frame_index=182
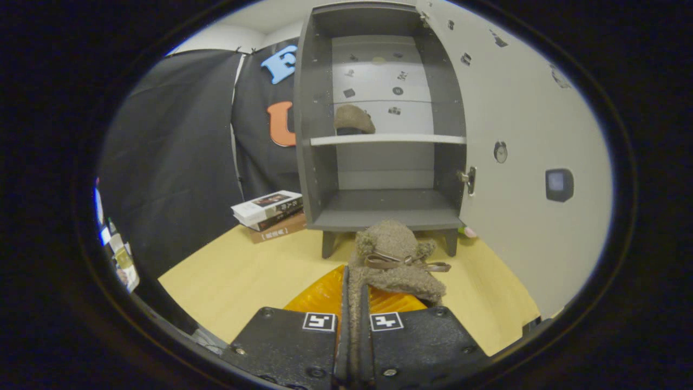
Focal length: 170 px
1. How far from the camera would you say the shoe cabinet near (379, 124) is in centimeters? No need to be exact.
approx. 54 centimetres
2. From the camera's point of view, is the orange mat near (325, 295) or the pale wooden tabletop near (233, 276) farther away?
the pale wooden tabletop
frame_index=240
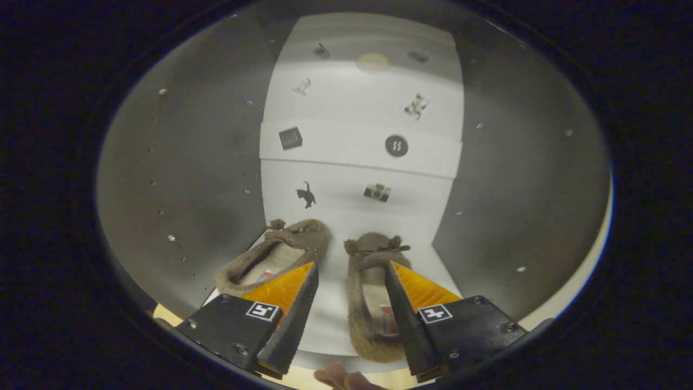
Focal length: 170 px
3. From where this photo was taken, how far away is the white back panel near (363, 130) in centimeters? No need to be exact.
approx. 25 centimetres
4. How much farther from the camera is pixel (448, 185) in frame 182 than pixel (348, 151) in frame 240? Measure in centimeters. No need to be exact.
19 centimetres
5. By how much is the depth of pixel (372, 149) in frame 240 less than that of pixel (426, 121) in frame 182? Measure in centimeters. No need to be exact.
25 centimetres
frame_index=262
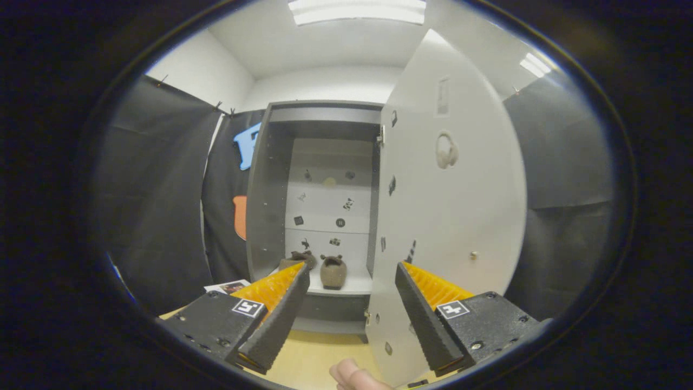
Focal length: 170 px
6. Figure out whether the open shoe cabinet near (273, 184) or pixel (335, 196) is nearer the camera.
the open shoe cabinet near (273, 184)
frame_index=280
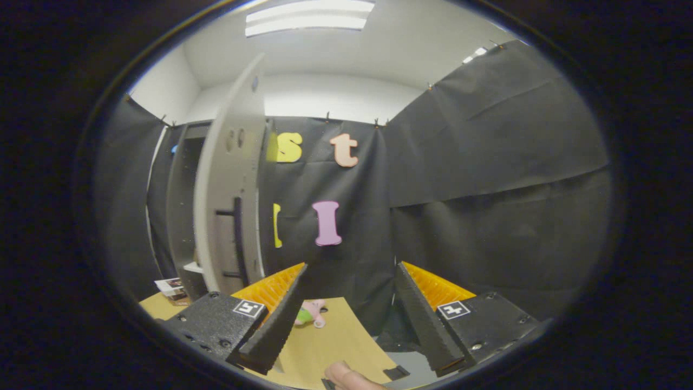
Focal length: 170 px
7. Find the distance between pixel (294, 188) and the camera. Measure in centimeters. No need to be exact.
approx. 99 centimetres
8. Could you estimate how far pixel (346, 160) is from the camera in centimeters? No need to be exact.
approx. 106 centimetres
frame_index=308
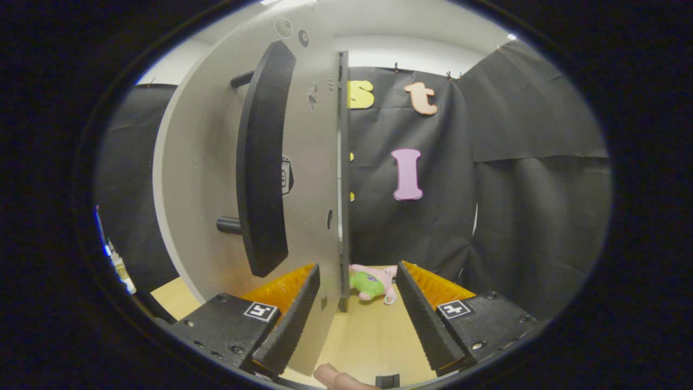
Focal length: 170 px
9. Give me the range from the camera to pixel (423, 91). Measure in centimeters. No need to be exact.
approx. 74 centimetres
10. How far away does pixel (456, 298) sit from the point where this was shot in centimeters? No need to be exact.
approx. 7 centimetres
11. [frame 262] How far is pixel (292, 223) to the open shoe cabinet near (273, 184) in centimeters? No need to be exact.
approx. 21 centimetres
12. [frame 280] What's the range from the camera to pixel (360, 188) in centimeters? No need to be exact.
approx. 106 centimetres
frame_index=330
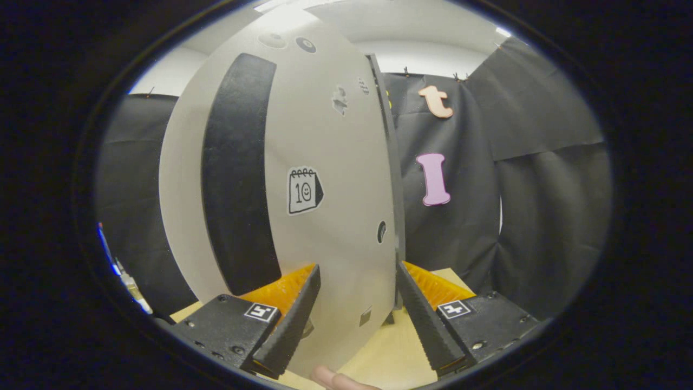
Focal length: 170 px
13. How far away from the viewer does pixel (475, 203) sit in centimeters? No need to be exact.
approx. 73 centimetres
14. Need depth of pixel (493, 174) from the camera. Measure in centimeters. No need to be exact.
approx. 68 centimetres
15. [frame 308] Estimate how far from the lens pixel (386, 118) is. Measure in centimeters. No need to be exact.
approx. 81 centimetres
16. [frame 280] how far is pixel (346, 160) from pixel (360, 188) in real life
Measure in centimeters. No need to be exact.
approx. 22 centimetres
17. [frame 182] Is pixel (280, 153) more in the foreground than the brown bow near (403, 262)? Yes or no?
no
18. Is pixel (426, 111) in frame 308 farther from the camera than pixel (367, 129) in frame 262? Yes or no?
yes
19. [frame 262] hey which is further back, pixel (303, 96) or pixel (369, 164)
pixel (303, 96)
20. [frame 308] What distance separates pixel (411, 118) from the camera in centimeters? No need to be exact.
approx. 78 centimetres
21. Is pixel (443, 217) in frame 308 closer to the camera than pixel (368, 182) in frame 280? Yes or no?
yes
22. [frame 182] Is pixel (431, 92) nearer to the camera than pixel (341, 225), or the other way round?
pixel (341, 225)
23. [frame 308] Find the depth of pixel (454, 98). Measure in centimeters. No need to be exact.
approx. 70 centimetres
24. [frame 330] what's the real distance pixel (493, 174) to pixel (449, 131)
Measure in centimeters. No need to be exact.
approx. 36 centimetres
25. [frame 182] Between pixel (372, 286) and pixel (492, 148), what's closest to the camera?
pixel (372, 286)
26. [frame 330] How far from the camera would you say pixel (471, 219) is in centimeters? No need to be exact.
approx. 74 centimetres
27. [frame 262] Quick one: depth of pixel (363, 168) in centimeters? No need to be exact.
approx. 71 centimetres
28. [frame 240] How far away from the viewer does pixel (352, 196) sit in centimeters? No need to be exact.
approx. 29 centimetres
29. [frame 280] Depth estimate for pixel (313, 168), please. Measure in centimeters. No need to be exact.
approx. 102 centimetres
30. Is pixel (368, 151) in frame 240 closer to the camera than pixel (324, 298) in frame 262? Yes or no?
yes
